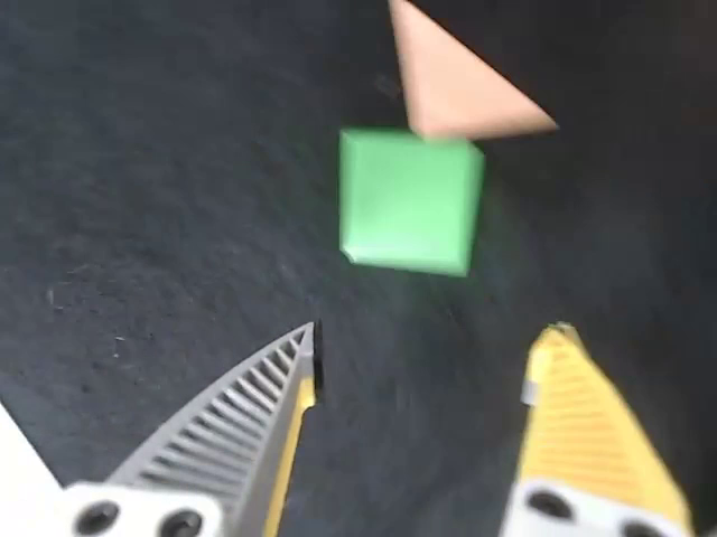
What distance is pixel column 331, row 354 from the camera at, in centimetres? I'd say 16.4 centimetres.
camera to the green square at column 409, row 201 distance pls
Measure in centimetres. 13.4 centimetres from the camera.
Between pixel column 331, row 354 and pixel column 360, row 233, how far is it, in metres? Estimated: 0.046 metres.
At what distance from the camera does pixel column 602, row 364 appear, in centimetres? Estimated at 16.0 centimetres.
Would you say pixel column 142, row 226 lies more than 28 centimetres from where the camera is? No
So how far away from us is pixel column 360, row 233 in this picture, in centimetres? It's roughly 14.0 centimetres from the lens.
